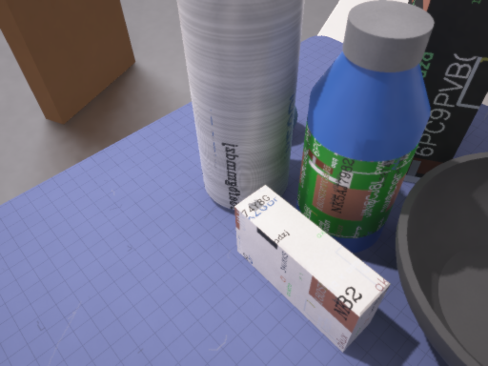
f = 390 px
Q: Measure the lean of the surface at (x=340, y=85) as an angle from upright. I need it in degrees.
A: 28°
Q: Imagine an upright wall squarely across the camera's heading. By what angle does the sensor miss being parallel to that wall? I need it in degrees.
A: 48°
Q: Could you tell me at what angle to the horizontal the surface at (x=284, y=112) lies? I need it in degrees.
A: 90°
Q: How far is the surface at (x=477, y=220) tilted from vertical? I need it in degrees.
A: 45°
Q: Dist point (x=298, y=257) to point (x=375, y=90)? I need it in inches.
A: 2.9 in
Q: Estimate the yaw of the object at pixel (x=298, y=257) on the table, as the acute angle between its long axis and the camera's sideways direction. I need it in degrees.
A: 48°
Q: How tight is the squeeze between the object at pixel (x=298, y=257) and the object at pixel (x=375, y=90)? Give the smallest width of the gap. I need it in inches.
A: 0.6 in
